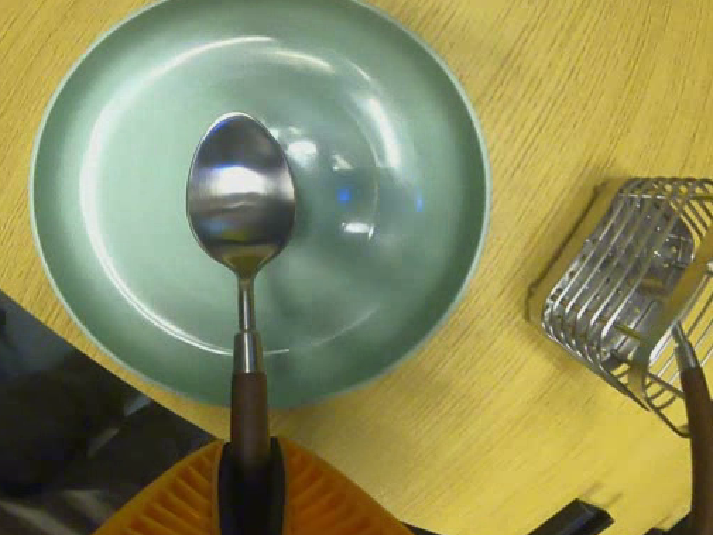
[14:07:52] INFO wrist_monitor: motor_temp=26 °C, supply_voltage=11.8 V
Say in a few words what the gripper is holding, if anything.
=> A spoon with a brown handle
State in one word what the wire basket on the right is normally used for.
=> Storage
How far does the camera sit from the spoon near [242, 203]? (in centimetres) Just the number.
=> 17.0
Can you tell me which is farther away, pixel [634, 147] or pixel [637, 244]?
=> pixel [634, 147]
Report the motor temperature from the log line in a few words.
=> 26 °C
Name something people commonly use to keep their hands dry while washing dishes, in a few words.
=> Rubber gloves
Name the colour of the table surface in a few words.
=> Yellowish wood
